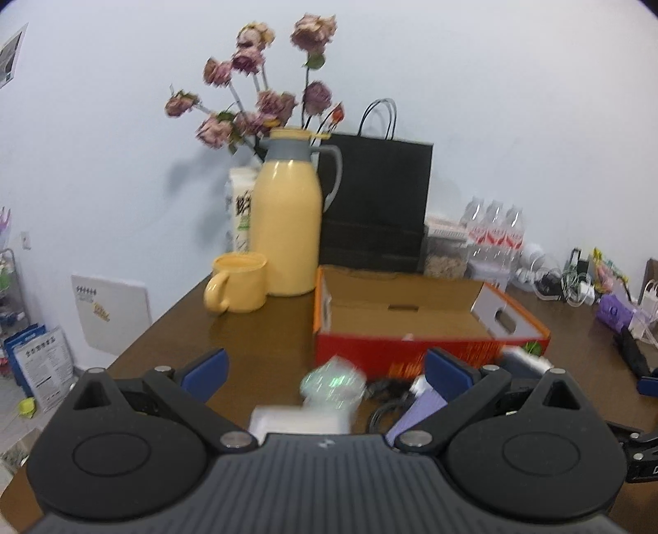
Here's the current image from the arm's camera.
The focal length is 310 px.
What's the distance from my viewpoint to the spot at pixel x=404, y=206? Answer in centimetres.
65.6 centimetres.
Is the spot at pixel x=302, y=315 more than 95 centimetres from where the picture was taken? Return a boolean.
False
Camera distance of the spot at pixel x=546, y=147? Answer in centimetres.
66.3 centimetres.
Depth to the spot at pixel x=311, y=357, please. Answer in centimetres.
40.3 centimetres.
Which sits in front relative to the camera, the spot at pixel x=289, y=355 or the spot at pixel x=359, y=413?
The spot at pixel x=359, y=413.
